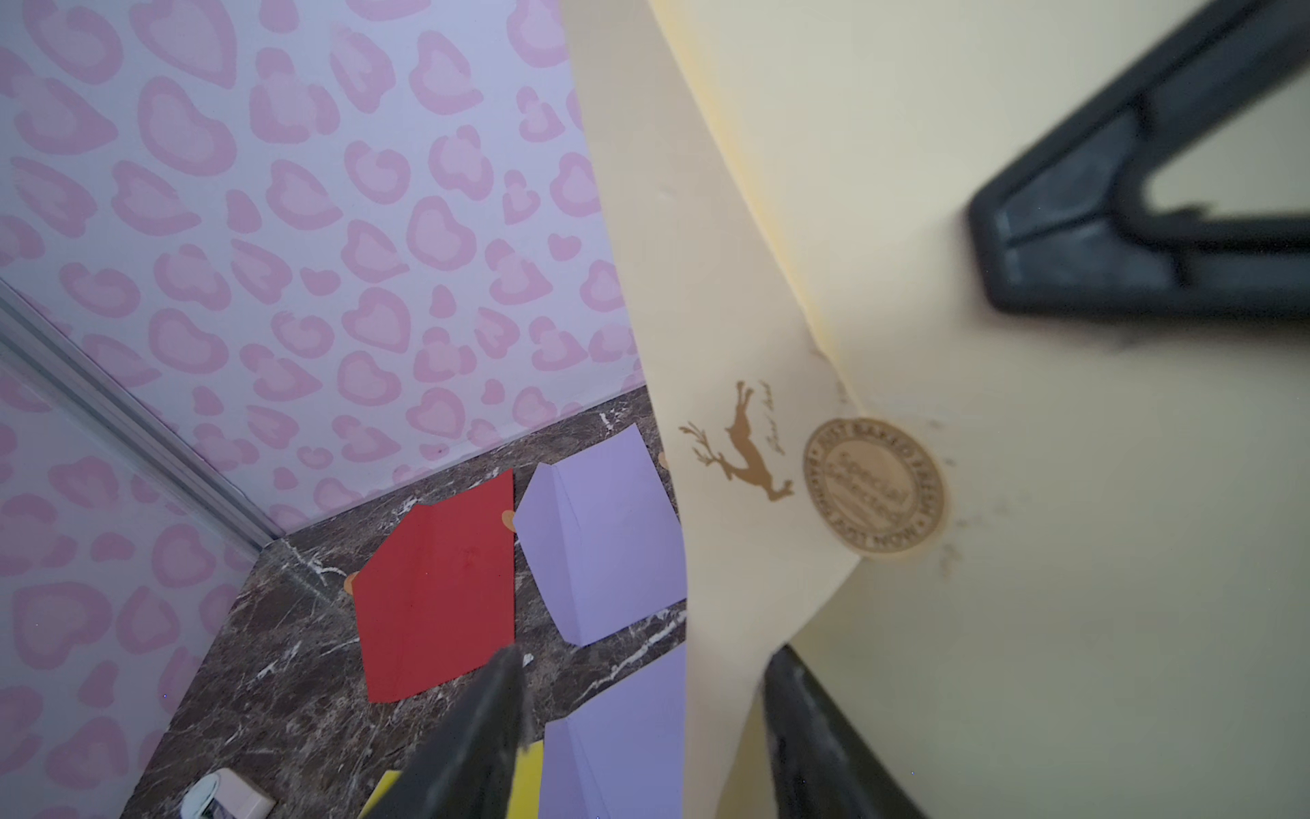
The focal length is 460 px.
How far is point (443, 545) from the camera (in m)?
0.498
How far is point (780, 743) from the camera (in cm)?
8.7
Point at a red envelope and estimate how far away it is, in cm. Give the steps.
Location: (434, 587)
Endpoints: (353, 588), (513, 586)
Size in pixels = sqrt((513 - 353)**2 + (588 - 586)**2) = 160 px
True size ~ 16.0 cm
Distance from the camera = focal length * true size / size in pixels = 460 * 16.0 / 160 = 46.0 cm
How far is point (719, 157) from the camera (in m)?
0.079
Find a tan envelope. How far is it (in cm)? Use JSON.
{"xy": [889, 115], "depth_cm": 6.5}
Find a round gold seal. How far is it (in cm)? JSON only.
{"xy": [866, 448], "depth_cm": 7.1}
